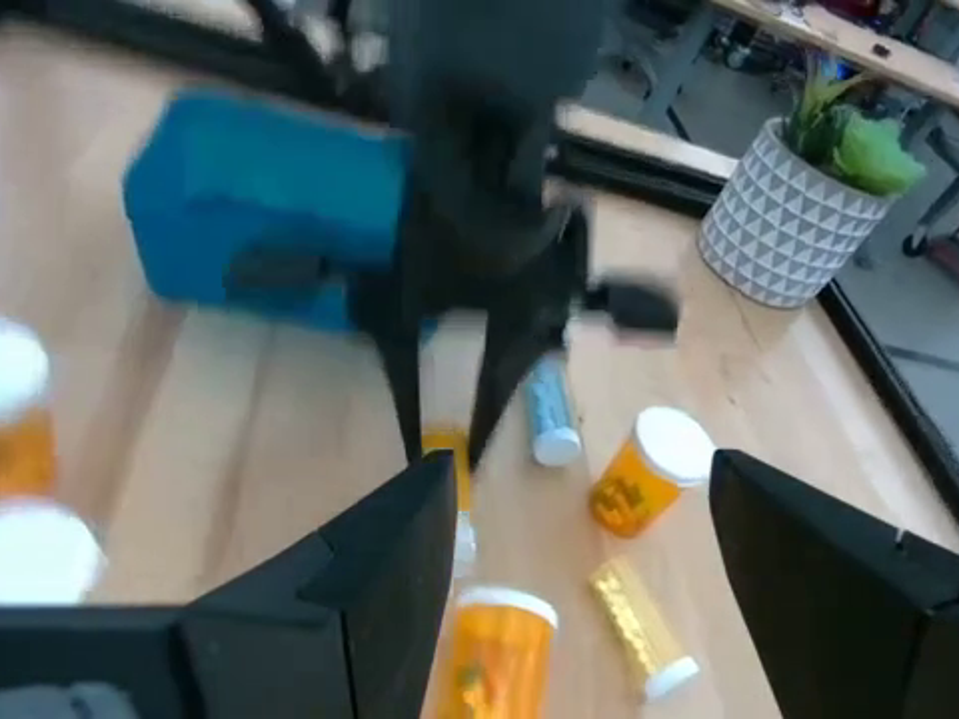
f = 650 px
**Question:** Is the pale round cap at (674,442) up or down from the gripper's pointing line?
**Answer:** Down.

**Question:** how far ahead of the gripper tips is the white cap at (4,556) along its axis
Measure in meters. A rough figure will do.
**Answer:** Approximately 0.06 m.

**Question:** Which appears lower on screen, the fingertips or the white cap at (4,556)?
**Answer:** The white cap at (4,556).

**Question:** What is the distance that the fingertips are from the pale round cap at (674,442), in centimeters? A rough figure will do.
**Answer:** Approximately 23 cm.

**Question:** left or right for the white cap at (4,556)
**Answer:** Left.

